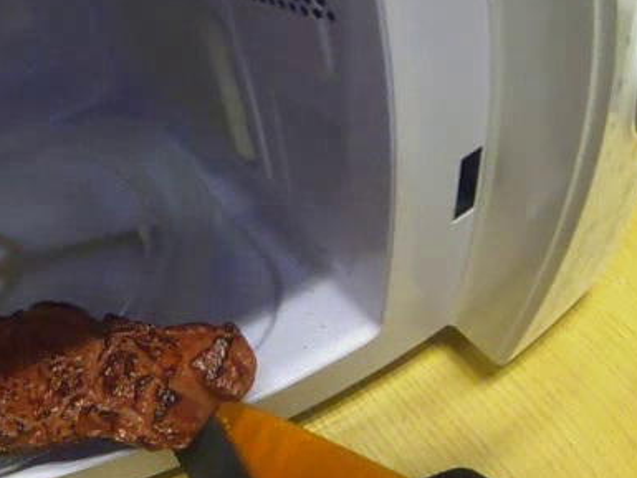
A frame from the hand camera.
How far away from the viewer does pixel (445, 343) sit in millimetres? 211 millimeters
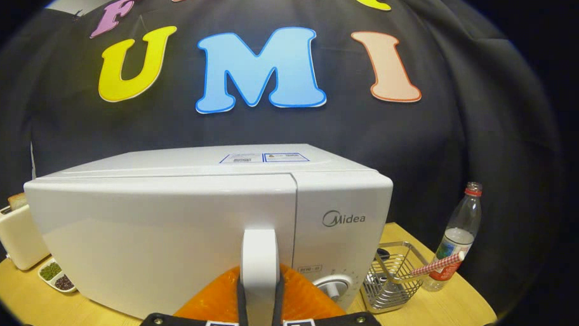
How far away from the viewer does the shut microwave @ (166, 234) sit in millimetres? 113 millimeters
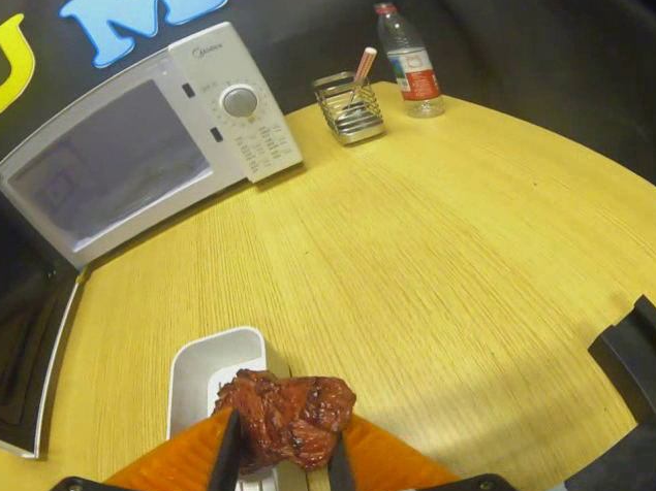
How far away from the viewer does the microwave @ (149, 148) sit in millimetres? 376 millimeters
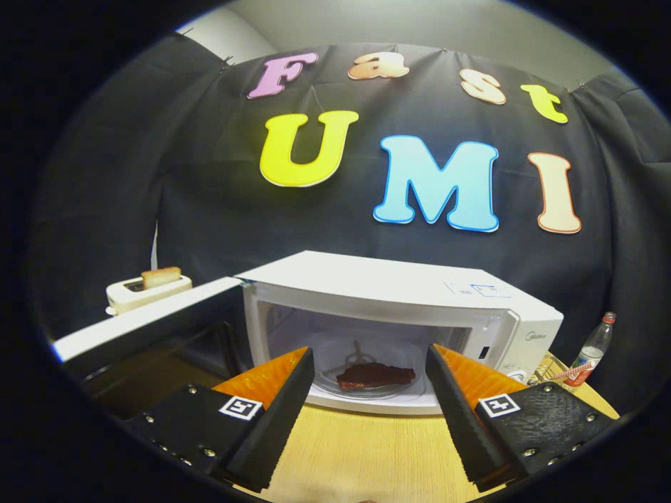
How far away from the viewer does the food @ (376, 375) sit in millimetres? 336 millimeters
